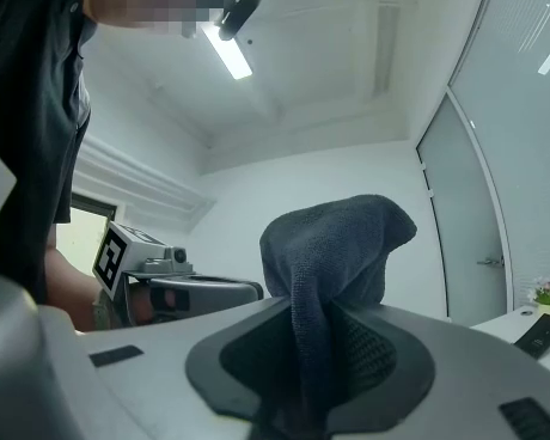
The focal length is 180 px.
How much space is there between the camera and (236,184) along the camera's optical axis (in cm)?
252.2

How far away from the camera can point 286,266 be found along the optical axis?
108mm

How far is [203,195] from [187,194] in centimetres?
22.0

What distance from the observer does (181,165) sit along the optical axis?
2530 mm

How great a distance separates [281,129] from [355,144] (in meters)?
1.101

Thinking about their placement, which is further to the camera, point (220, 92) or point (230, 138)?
point (230, 138)

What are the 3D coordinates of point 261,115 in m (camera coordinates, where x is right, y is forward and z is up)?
(-0.240, 2.368, 1.486)

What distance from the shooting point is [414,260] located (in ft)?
4.915

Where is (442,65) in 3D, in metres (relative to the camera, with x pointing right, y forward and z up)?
(1.216, 0.701, 1.180)

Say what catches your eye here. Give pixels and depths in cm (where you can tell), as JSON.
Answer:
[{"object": "cloth", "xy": [327, 257], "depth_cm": 9.7}, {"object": "phone", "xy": [539, 336]}, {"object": "small plant", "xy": [547, 293]}]

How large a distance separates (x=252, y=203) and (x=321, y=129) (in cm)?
135.4

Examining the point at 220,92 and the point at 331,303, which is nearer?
the point at 331,303

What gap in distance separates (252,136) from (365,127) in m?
1.654

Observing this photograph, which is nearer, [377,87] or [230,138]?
[377,87]

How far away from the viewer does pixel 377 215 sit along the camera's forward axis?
103 millimetres

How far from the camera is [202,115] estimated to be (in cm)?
251.9

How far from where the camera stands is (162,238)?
2352 millimetres

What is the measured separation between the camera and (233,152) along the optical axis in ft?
8.910
